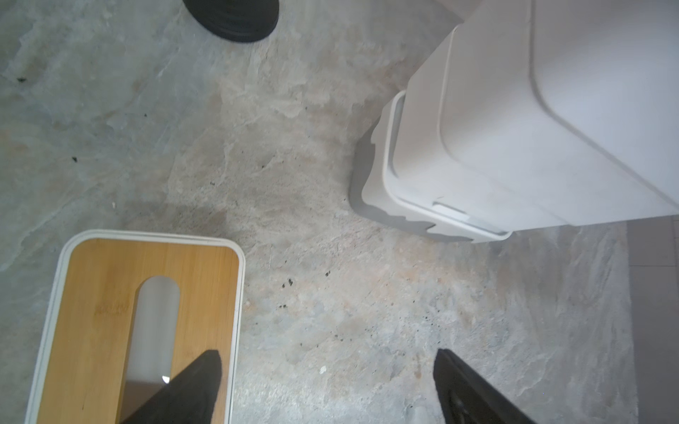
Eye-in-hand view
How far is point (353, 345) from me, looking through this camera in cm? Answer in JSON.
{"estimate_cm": 28.8}

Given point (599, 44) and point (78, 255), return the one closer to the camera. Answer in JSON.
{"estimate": "point (599, 44)"}

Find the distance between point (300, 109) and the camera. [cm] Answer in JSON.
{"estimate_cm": 30.5}

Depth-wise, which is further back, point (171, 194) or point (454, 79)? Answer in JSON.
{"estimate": "point (171, 194)"}

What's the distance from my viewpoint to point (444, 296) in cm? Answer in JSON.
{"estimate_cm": 34.4}

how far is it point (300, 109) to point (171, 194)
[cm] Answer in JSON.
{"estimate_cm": 17.7}

